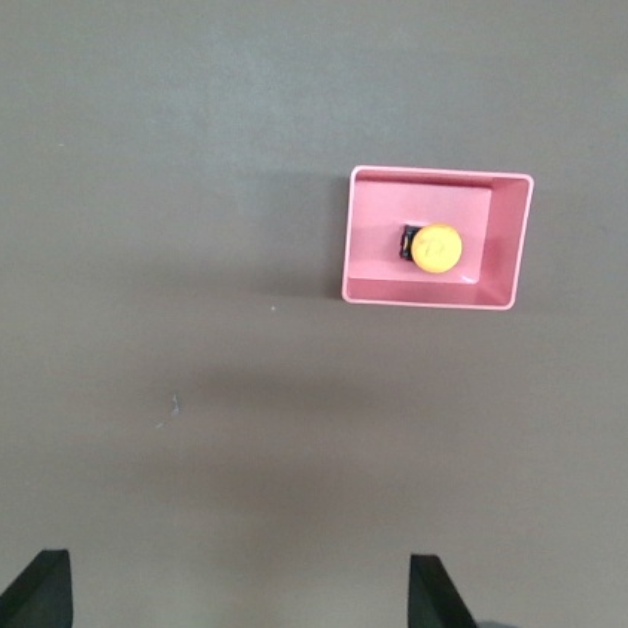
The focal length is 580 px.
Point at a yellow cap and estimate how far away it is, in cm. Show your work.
Location: (436, 244)
Endpoints: (411, 248), (462, 248)
Apparent size = 462 − 411 = 51 px
True size ≈ 4.0 cm
Distance from the camera = focal length × true size / apparent size = 580 × 4.0 / 51 = 45.5 cm
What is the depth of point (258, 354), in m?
0.56
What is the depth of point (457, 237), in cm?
45.1
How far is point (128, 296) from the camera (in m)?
0.55
